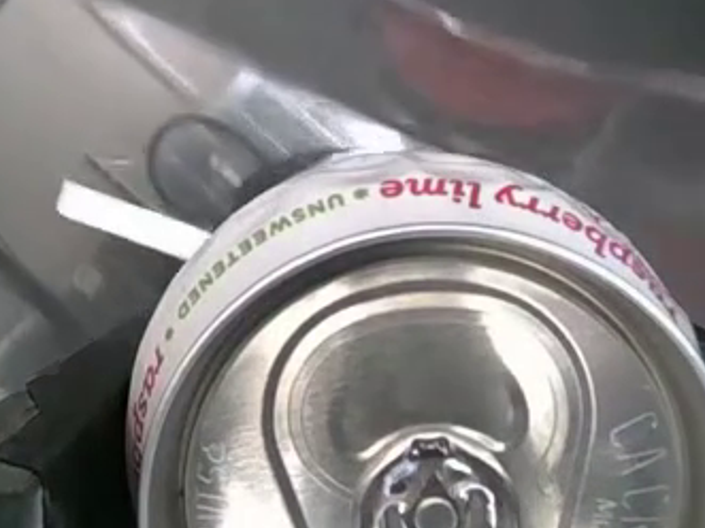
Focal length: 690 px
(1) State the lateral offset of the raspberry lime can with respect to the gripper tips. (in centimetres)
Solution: 0.2 right
